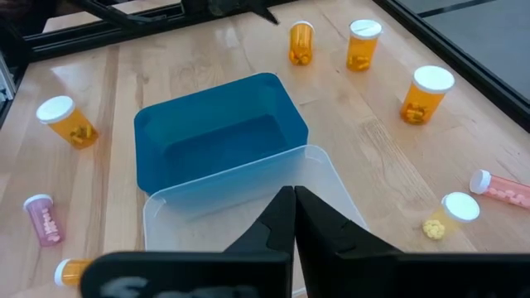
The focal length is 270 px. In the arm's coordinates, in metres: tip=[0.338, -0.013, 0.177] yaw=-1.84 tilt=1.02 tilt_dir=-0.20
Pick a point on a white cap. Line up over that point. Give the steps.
White cap: pixel (58, 107)
Spot straight below the gripper: (299, 287)
Error right in the image: about -0.299 m
Error up in the image: about 0.204 m
Image right, in the arm's axes = (cos(yaw), sin(yaw)) = (cos(-1.84), sin(-1.84)) = (-0.266, -0.964)
Image up, in the arm's axes = (-sin(yaw), cos(yaw)) = (0.964, -0.266)
Move = error right * image right + error up * image up = -0.299 * (-0.266, -0.964) + 0.204 * (0.964, -0.266) = (0.276, 0.234) m
New position = tip + move = (0.338, -0.013) + (0.276, 0.234) = (0.614, 0.221) m
Length of the move = sqrt(0.276^2 + 0.234^2) = 0.362 m
Lined up to begin with (within 0.02 m)? 0.362 >= 0.02, so no
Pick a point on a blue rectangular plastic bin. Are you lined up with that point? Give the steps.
Blue rectangular plastic bin: pixel (225, 127)
Spot straight below the gripper: (299, 287)
Error right in the image: about -0.091 m
Error up in the image: about 0.210 m
Image right, in the arm's axes = (cos(yaw), sin(yaw)) = (cos(-1.84), sin(-1.84)) = (-0.266, -0.964)
Image up, in the arm's axes = (-sin(yaw), cos(yaw)) = (0.964, -0.266)
Move = error right * image right + error up * image up = -0.091 * (-0.266, -0.964) + 0.210 * (0.964, -0.266) = (0.227, 0.032) m
New position = tip + move = (0.338, -0.013) + (0.227, 0.032) = (0.565, 0.019) m
Length of the move = sqrt(0.227^2 + 0.032^2) = 0.229 m
Lined up (within 0.02 m)? 0.229 >= 0.02, so no
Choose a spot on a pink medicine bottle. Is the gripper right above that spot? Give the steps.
Pink medicine bottle: pixel (39, 203)
Spot straight below the gripper: (299, 287)
Error right in the image: about -0.302 m
Error up in the image: about 0.089 m
Image right, in the arm's axes = (cos(yaw), sin(yaw)) = (cos(-1.84), sin(-1.84)) = (-0.266, -0.964)
Image up, in the arm's axes = (-sin(yaw), cos(yaw)) = (0.964, -0.266)
Move = error right * image right + error up * image up = -0.302 * (-0.266, -0.964) + 0.089 * (0.964, -0.266) = (0.166, 0.267) m
New position = tip + move = (0.338, -0.013) + (0.166, 0.267) = (0.504, 0.254) m
Length of the move = sqrt(0.166^2 + 0.267^2) = 0.314 m
Lined up (within 0.02 m)? 0.314 >= 0.02, so no
